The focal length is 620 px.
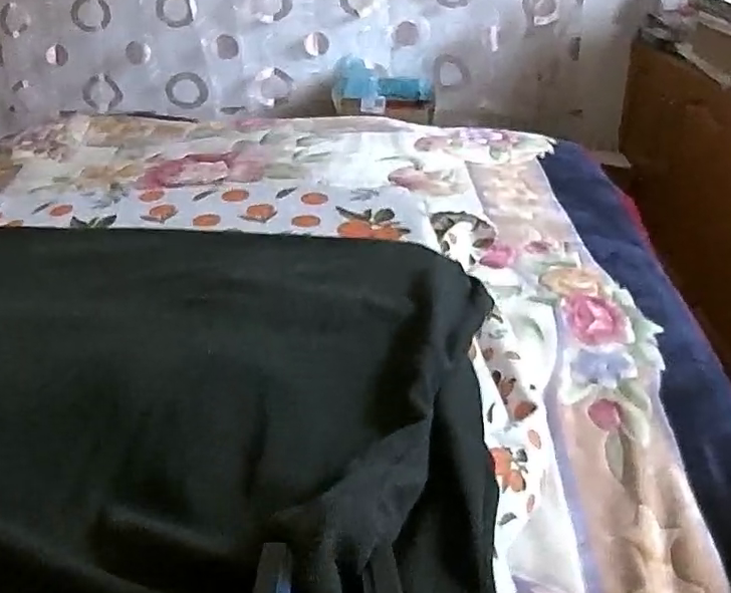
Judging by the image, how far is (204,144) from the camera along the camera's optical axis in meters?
1.239

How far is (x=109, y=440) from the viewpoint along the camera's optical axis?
0.188 meters

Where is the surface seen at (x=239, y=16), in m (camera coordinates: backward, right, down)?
(-1.790, -0.370, -0.882)

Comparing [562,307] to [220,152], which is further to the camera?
[220,152]

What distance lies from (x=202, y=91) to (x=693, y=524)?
1866mm

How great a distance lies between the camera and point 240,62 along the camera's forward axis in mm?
1866

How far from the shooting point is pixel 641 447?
1.793 feet

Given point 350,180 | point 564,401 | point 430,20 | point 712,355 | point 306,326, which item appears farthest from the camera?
point 430,20

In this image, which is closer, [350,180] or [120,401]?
[120,401]

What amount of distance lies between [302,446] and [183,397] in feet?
0.145

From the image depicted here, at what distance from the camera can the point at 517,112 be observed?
1.919 meters

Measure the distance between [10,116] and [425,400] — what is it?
2234 millimetres

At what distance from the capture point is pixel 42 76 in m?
1.852

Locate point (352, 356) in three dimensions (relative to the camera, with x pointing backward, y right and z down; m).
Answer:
(-0.232, -0.005, 0.022)

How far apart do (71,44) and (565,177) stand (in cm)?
160.0

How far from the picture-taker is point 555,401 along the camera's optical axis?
597 millimetres

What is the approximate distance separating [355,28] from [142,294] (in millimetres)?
1770

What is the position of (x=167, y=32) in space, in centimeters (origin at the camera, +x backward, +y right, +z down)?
(-180.2, -60.3, -85.9)

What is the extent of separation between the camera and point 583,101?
1890 mm

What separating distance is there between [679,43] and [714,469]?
4.849 feet

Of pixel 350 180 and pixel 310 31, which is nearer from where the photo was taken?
pixel 350 180

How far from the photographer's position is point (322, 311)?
24.8 cm

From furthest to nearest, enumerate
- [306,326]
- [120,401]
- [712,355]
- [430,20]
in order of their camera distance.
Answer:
1. [430,20]
2. [712,355]
3. [306,326]
4. [120,401]
